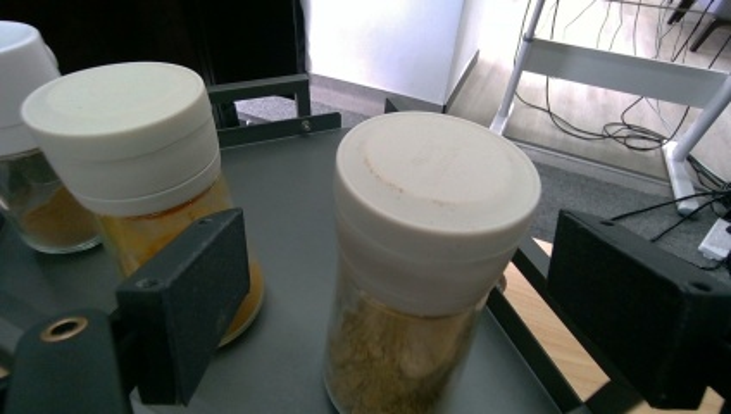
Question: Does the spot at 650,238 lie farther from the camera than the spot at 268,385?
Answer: Yes.

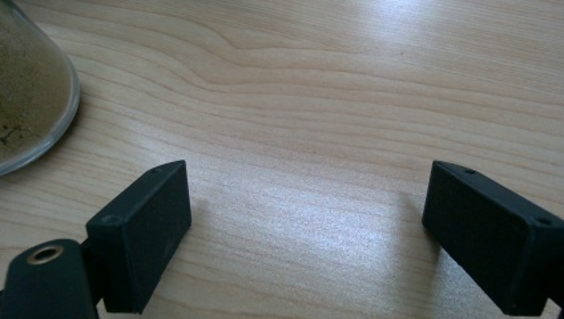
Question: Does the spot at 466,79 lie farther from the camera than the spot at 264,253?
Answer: Yes.

